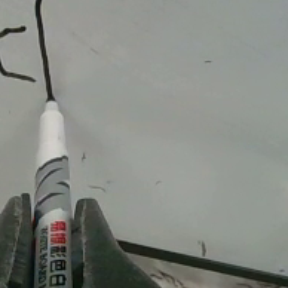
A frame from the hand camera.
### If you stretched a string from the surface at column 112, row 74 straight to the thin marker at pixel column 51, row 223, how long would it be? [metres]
0.071 metres

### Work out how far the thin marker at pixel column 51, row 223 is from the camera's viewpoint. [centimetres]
13.2 centimetres

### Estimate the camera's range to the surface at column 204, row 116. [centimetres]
19.4 centimetres

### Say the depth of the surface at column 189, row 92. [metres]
0.189 metres

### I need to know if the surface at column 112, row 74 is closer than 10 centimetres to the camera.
No

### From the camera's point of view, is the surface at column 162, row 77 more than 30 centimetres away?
No

